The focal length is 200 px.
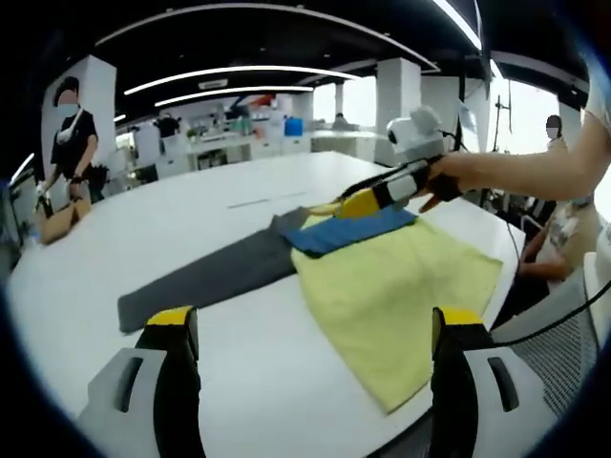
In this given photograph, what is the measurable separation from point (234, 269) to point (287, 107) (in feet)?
21.77

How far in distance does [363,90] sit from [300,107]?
2202 mm

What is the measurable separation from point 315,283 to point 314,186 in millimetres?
433

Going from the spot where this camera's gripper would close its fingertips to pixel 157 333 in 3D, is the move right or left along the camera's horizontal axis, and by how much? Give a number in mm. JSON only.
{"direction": "left", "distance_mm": 72}

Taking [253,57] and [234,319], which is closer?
[234,319]

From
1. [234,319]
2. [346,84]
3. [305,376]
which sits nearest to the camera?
[305,376]

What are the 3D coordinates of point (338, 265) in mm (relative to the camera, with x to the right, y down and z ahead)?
(39, 64, 316)

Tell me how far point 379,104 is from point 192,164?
12.801 feet

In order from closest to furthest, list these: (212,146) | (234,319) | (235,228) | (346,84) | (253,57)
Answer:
(234,319), (235,228), (212,146), (253,57), (346,84)

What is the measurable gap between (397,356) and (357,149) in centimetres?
308.9

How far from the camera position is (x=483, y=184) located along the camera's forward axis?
20.2 centimetres

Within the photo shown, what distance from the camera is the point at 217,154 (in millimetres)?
4179

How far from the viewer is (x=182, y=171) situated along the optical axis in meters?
1.93

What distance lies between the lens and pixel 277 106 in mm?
5529

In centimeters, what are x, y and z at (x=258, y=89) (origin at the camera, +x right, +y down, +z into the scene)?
(-171.8, -419.0, 505.2)

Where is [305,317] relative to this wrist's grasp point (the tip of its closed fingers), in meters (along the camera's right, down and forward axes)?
(-0.009, 0.063, 0.108)

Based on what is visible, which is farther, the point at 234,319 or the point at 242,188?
the point at 242,188

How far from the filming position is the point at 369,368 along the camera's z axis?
16.5 cm

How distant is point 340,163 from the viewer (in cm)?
97.8

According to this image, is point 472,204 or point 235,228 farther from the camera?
point 472,204

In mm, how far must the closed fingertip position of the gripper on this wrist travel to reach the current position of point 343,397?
119

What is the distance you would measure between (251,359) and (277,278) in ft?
0.44

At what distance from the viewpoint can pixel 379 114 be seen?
3.87 m

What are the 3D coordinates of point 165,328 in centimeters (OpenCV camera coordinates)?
(-7.2, 5.0, 6.9)

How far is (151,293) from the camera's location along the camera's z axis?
23.8 centimetres

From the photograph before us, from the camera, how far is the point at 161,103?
3.72m

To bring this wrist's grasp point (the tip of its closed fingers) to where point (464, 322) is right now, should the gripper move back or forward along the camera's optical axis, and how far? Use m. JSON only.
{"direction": "back", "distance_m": 0.052}
